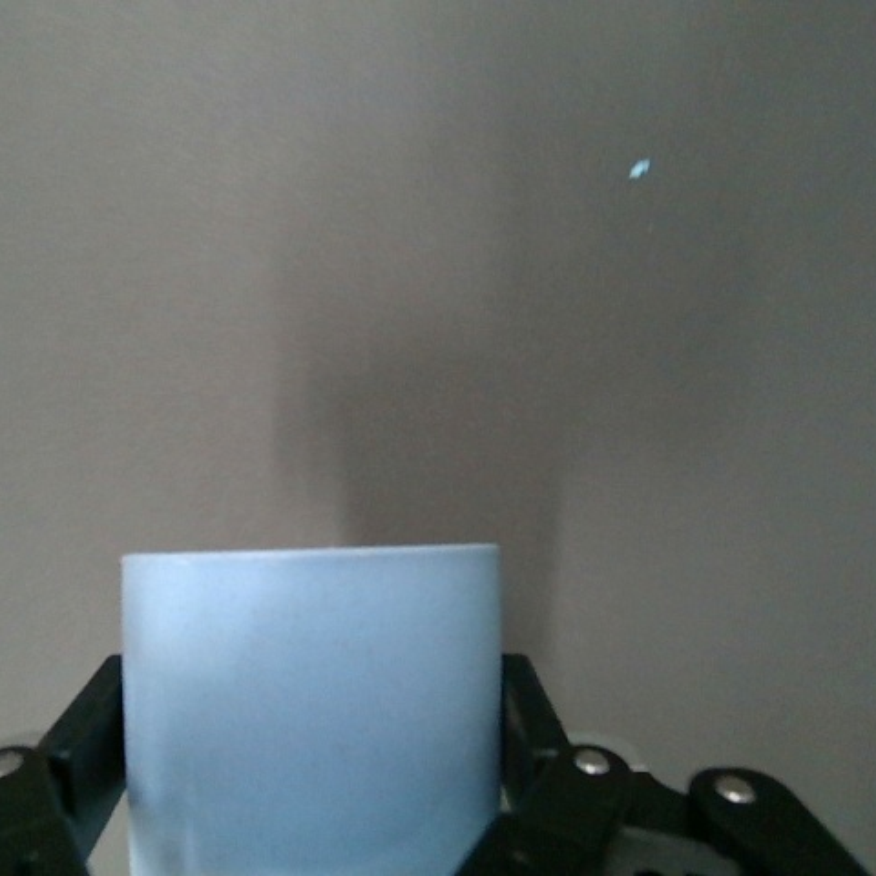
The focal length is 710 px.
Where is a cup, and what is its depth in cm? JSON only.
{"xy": [312, 692], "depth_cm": 11.5}
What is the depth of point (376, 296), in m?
0.252
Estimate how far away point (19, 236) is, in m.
0.254
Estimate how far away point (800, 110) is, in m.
0.248
